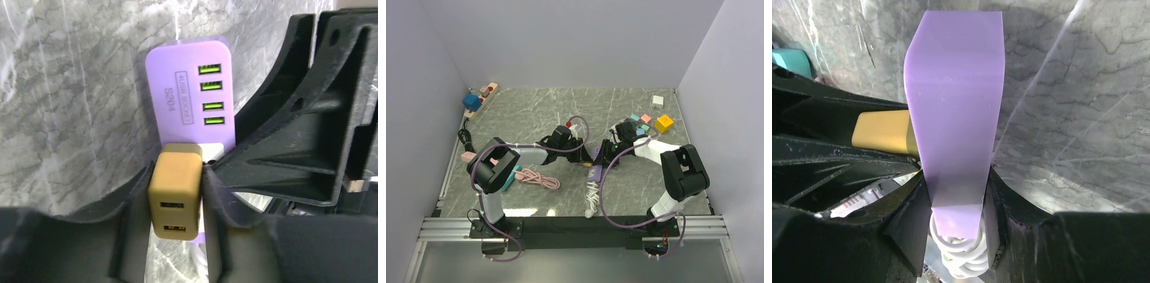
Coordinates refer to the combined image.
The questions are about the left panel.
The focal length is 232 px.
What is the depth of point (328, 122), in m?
0.125
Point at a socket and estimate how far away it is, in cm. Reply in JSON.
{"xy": [189, 88], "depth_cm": 13.3}
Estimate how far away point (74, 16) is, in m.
0.123
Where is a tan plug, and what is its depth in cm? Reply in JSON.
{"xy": [176, 188], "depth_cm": 11.7}
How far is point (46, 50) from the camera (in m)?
0.117
